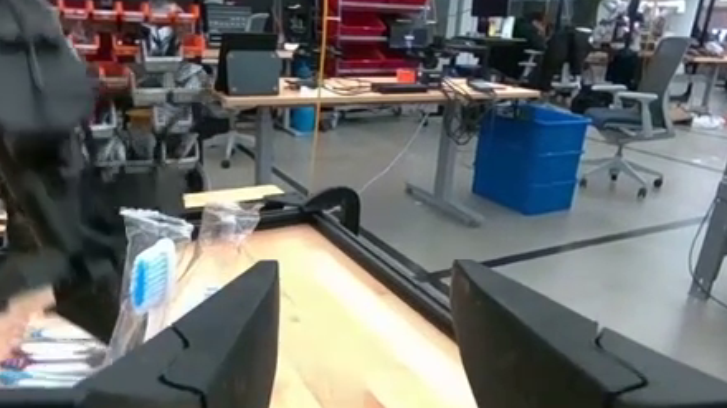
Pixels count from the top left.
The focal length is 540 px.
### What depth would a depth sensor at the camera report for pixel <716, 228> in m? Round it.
2.4 m

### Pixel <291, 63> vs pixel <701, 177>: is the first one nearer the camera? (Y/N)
Y

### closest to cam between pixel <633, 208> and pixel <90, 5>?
pixel <90, 5>

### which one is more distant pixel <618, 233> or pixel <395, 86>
pixel <618, 233>

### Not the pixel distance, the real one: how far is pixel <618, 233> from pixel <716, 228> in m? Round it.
0.7 m

